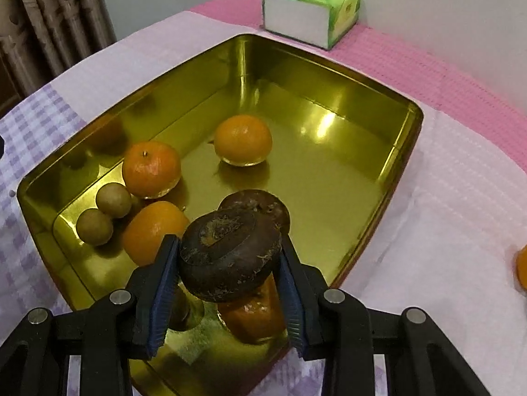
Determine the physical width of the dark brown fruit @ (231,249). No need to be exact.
0.04 m
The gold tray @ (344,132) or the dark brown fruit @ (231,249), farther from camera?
The gold tray
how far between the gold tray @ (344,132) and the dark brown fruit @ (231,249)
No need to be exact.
0.16 m
